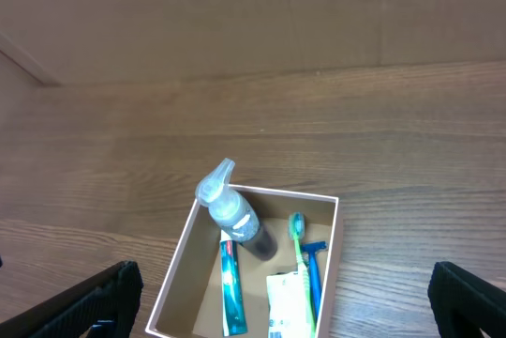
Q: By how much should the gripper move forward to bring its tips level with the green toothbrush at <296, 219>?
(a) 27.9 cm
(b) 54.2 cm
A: a
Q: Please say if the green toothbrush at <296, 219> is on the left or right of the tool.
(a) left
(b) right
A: b
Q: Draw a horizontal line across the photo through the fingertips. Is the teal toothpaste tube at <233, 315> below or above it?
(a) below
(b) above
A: a
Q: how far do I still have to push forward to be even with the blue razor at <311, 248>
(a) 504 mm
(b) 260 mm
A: b
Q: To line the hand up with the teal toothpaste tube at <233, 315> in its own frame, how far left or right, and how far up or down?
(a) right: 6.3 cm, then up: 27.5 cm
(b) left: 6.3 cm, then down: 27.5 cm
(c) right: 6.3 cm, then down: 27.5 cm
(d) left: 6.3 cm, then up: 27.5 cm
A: b
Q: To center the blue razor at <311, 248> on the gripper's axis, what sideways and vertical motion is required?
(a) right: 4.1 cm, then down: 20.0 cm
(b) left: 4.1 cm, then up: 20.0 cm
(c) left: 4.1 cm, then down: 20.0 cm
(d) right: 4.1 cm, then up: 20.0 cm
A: a
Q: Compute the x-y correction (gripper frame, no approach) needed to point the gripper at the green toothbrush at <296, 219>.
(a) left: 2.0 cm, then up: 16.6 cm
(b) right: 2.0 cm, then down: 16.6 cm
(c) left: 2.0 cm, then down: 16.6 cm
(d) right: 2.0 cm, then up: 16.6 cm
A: b
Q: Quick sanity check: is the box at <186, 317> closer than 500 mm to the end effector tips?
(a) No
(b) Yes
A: b
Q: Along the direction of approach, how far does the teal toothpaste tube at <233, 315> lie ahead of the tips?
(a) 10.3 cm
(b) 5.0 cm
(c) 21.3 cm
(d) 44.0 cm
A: c
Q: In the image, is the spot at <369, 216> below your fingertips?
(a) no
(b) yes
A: a
